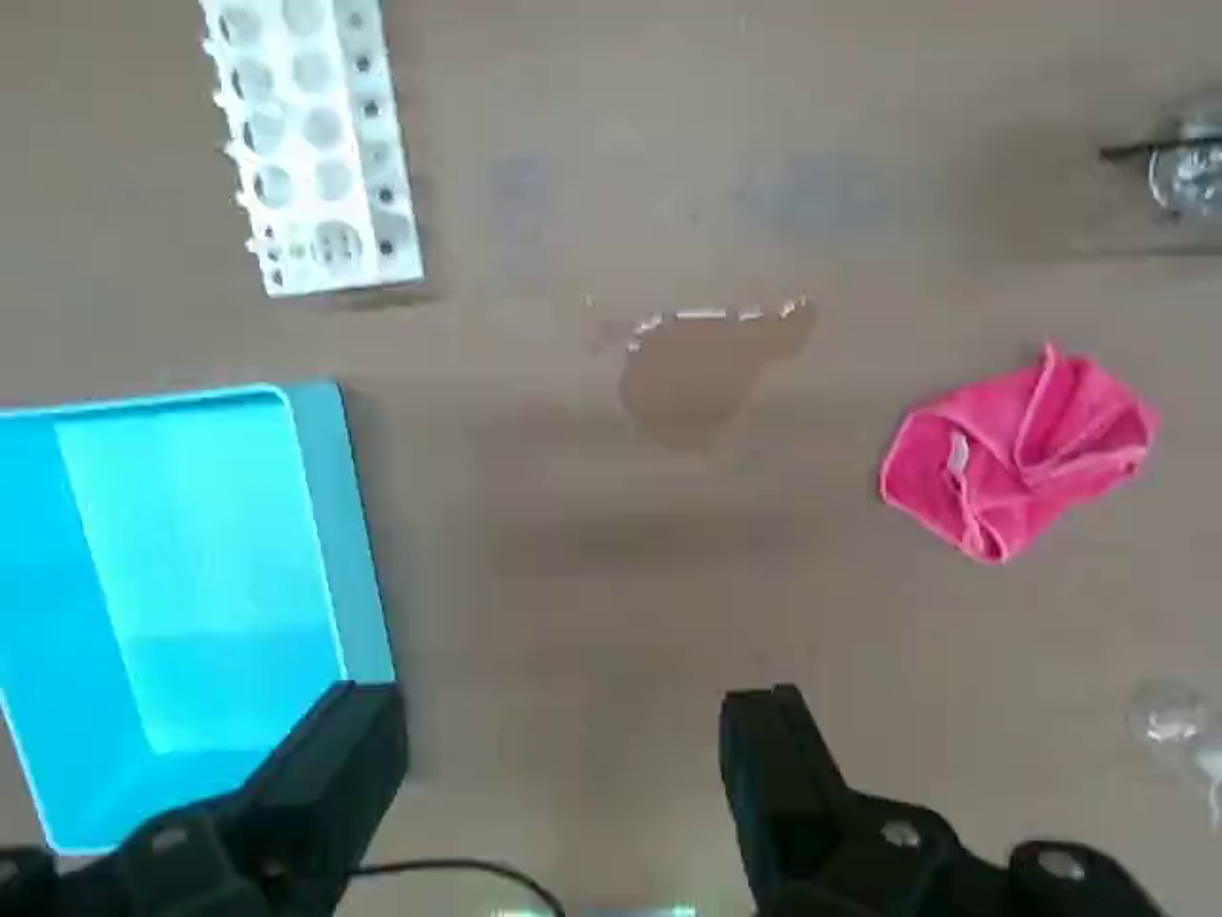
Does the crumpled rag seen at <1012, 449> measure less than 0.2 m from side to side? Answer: yes
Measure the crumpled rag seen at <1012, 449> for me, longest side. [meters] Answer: 0.170 m
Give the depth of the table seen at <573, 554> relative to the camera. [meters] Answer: 0.571 m
